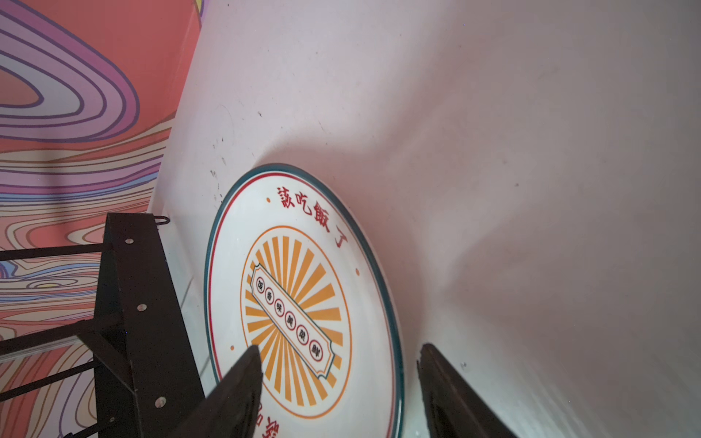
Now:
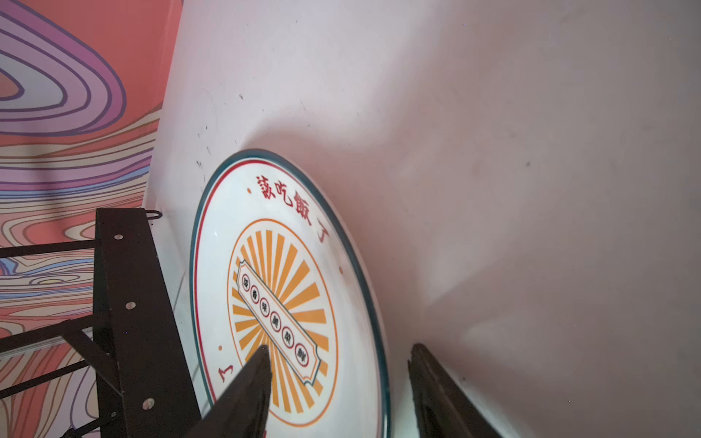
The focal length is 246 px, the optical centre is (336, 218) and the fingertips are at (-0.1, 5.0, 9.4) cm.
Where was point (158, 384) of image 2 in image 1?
[169, 383]
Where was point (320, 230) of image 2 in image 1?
[338, 237]
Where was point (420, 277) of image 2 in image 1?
[429, 278]
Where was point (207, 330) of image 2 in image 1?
[220, 330]
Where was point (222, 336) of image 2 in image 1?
[234, 336]
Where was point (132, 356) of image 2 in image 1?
[144, 356]
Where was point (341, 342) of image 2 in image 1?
[355, 337]
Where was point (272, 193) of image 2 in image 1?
[292, 203]
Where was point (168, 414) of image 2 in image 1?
[179, 412]
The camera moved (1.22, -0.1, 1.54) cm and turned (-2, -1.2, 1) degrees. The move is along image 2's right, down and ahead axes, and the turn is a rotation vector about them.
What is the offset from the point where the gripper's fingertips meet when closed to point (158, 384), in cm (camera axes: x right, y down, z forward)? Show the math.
Match in image 1: (169, 383)
Lens distortion: small
With the camera's turn undone = (169, 383) rotated by (2, 1.2, -1) degrees = (183, 371)
Shift in x = 183 - 158 = 25 px
Pixels from centre = 183 - 336 = -153 px
Depth = (focal length * move right - pixels from centre * move ahead) / shift = (246 * 1.22 - (-153) * 1.54) / 25 = (300.12 - (-235.62)) / 25 = 535.74 / 25 = 21.4 cm
Right of the camera ≈ -15.5 cm
Down from the camera ≈ 13.5 cm
From the fingertips = (right, down, depth) - fingertips = (-15.5, 13.5, 21.4) - (-0.1, 5.0, 9.4) = (-15.4, 8.5, 12.0) cm
If I closed now, would that point be between the fingertips? no
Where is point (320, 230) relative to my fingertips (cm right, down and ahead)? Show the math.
Match in image 1: (338, 237)
Lens distortion: small
With the camera's turn undone = (338, 237) rotated by (2, 1.2, -1) degrees = (343, 228)
Shift in x = 343 - 320 = 23 px
Pixels from centre = 343 - 336 = 7 px
Depth = (focal length * move right - pixels from centre * move ahead) / shift = (246 * 1.22 - 7 * 1.54) / 23 = (300.12 - 10.78) / 23 = 289.34 / 23 = 12.6 cm
Right of the camera = (x - centre x) * depth / focal length = (320 - 336) * 12.6 / 246 = -0.8 cm
Down from the camera = (y - centre y) * depth / focal length = (230 - 218) * 12.6 / 246 = 0.6 cm
From the fingertips = (right, down, depth) - fingertips = (-0.8, 0.6, 12.6) - (-0.1, 5.0, 9.4) = (-0.7, -4.4, 3.2) cm
If I closed now, would that point be between the fingertips? no
